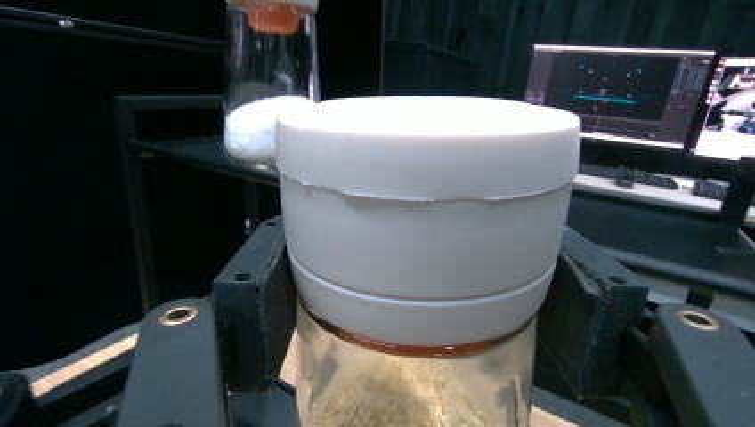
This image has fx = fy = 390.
Q: Is it wrong to say that the monitor at (633, 91) sits left of the jar at (271, 47) from the camera's point of view?
A: Yes
Q: With zero at the image's left edge, would a horizontal ruler reading at the monitor at (633, 91) exceed one at the jar at (271, 47)?
A: Yes
